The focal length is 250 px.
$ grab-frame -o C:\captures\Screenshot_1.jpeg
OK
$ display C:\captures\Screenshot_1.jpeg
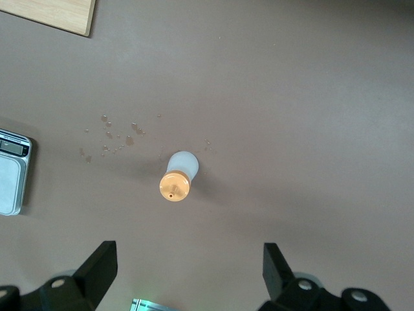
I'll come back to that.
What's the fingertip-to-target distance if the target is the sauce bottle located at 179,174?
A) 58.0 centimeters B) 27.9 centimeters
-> B
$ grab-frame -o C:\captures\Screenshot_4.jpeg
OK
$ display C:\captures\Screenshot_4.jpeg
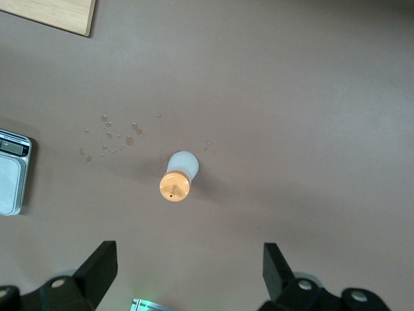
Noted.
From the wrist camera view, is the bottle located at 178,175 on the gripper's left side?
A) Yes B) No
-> A
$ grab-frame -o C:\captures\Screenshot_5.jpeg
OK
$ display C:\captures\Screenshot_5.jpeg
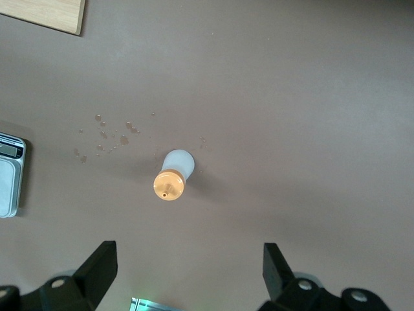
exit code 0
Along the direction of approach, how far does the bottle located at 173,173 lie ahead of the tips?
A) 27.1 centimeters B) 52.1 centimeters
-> A
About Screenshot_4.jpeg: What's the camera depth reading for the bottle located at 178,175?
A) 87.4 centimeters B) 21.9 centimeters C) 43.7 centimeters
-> C
